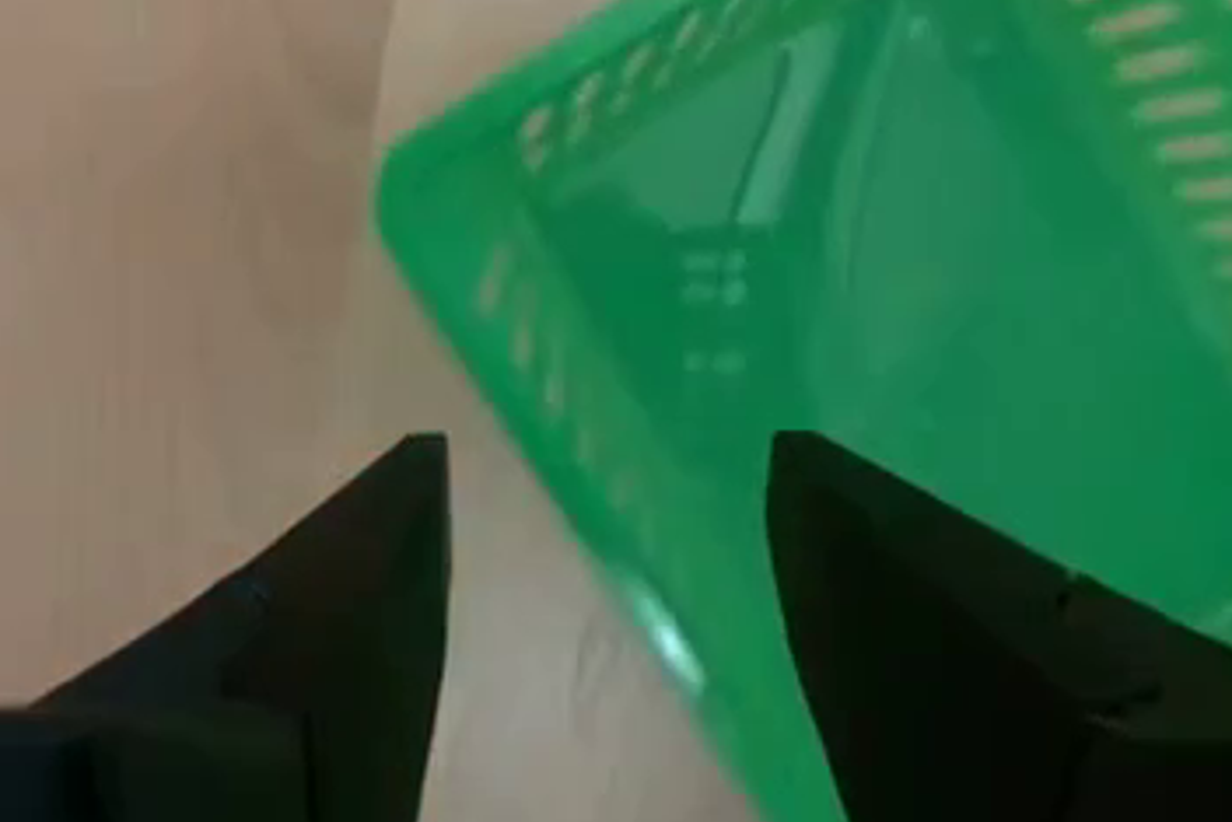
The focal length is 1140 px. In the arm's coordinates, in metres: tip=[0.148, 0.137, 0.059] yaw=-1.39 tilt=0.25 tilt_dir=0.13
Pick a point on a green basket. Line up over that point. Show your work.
Green basket: pixel (1041, 183)
Where the gripper would land: (563, 359)
Gap right in the picture ~ 0.074 m
Gap up in the picture ~ 0.026 m
Picture right, in the arm's axes = (cos(yaw), sin(yaw)) = (cos(-1.39), sin(-1.39)) = (0.180, -0.984)
Picture up, in the arm's axes = (-sin(yaw), cos(yaw)) = (0.984, 0.180)
Move = gap right * picture right + gap up * picture up = 0.074 * (0.180, -0.984) + 0.026 * (0.984, 0.180) = (0.039, -0.068) m
Goal = tip + move = (0.148, 0.137) + (0.039, -0.068) = (0.187, 0.069) m
Distance to move = sqrt(0.039**2 + (-0.068)**2) = 0.078 m
Lined up already (within 0.02 m)? 0.078 >= 0.02, so no
